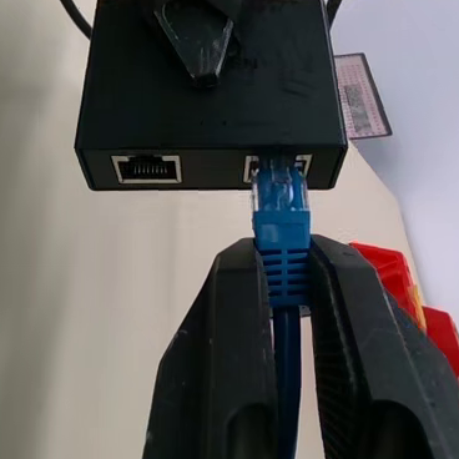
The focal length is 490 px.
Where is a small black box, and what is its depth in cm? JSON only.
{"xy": [154, 132], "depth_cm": 10.7}
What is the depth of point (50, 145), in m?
0.245
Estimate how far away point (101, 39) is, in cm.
11.7
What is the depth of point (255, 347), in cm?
6.3
